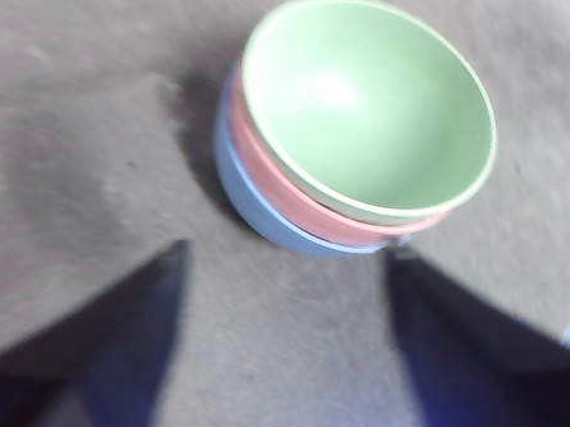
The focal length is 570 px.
Is the blue bowl at pixel (253,206) on the right-hand or left-hand side of the green bowl at pixel (370,111) in this picture? Answer: left
Picture-wise, is the green bowl at pixel (370,111) up or down from the blue bowl at pixel (253,206)? Answer: up
